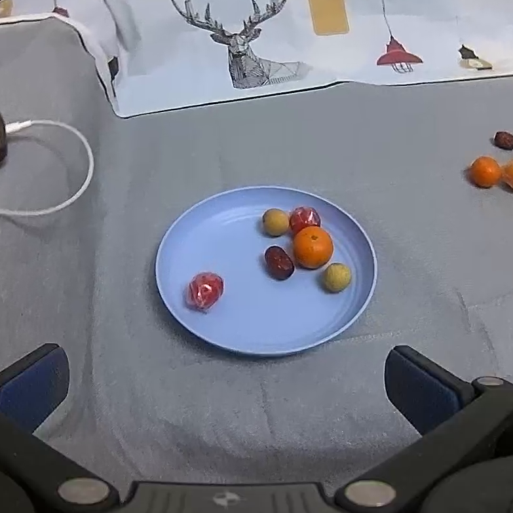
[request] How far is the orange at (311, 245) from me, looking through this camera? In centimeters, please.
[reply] Roughly 43.8 cm from the viewpoint.
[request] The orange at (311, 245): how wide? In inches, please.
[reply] Approximately 1.4 in.
